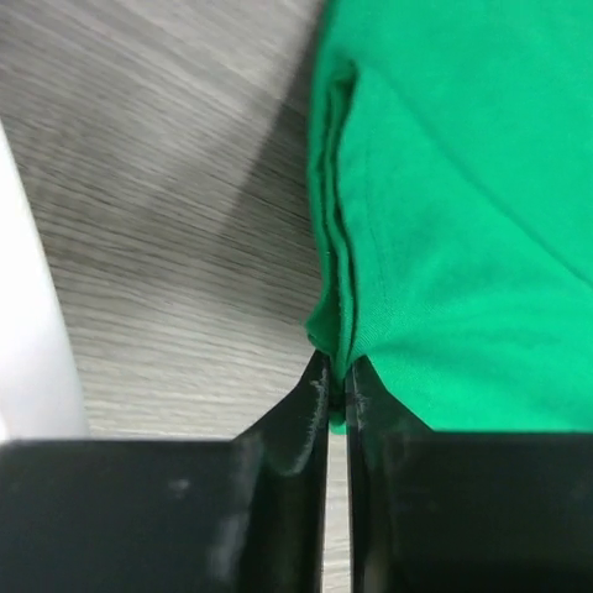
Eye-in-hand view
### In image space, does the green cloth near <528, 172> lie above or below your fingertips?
above

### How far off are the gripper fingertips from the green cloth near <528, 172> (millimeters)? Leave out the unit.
154

